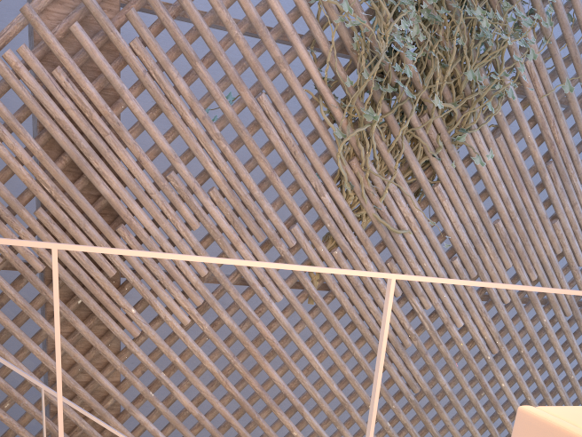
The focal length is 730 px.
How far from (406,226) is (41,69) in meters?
1.34

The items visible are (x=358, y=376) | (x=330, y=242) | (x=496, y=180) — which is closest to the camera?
(x=330, y=242)

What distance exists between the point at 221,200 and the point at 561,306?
1660 mm

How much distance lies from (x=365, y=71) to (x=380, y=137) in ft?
0.73

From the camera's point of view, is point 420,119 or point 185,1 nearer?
point 185,1

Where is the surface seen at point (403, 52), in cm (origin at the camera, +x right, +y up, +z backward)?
(39, 52, -295)

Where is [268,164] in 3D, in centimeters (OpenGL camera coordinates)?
(-7, 16, -277)

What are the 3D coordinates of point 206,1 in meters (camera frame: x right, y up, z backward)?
(-0.39, 0.93, -4.17)

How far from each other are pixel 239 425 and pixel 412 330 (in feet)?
2.70

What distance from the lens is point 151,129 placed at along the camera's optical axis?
261cm

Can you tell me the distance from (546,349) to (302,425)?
1.27 metres

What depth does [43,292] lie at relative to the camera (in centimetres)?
248

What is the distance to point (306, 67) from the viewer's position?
2818mm

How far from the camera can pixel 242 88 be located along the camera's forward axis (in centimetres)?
272

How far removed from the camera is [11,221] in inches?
96.1

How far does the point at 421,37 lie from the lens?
291 centimetres

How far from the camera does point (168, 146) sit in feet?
8.63

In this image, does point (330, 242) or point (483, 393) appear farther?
point (483, 393)

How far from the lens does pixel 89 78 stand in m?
2.62

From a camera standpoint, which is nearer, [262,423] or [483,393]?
[262,423]

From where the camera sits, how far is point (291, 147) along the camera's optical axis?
110 inches

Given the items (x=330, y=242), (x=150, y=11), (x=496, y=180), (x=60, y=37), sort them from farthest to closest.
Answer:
(x=496, y=180), (x=330, y=242), (x=150, y=11), (x=60, y=37)

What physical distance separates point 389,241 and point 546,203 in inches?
32.1
